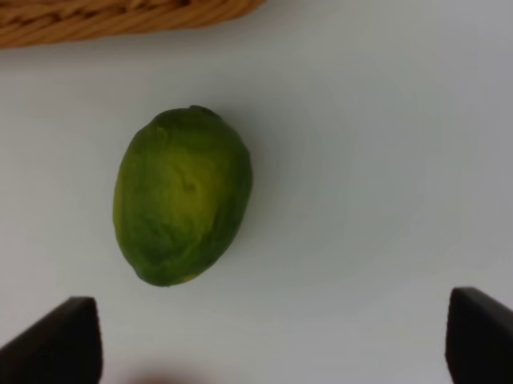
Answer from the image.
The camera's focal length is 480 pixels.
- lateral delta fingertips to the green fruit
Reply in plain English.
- Around 0.036 m left.
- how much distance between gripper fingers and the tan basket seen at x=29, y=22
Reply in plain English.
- About 0.172 m straight-line.
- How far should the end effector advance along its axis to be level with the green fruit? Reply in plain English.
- Approx. 0.097 m.
